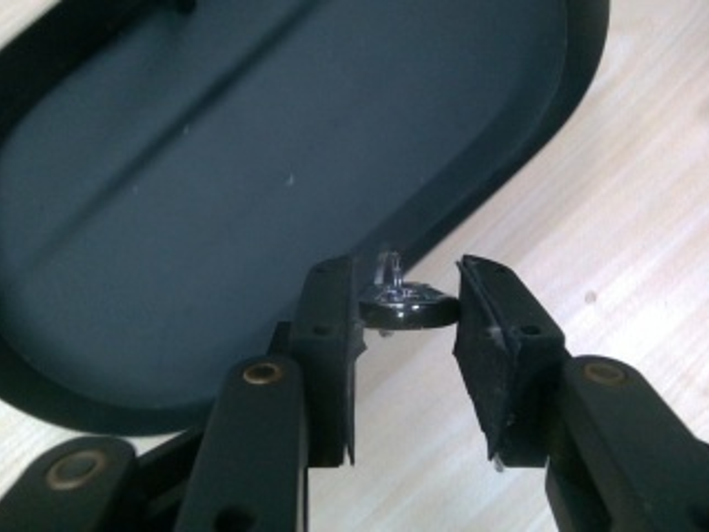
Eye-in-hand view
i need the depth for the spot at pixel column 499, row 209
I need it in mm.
225 mm
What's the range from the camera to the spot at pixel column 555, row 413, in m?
0.075 m
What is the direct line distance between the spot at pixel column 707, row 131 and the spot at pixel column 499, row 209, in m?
0.118 m
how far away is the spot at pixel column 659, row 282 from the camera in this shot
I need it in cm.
23.9 cm
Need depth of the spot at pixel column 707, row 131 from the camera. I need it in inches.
9.4 in
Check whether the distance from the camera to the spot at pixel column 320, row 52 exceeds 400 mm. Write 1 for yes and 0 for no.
0
